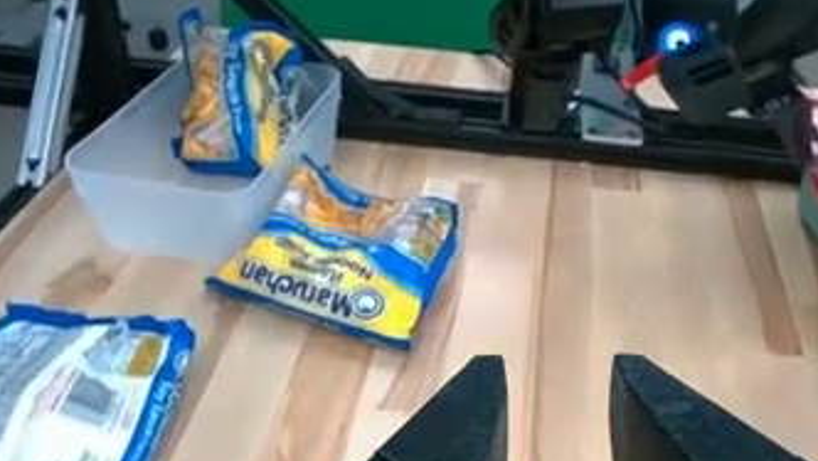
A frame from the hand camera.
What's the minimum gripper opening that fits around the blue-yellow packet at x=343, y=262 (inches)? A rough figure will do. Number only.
4
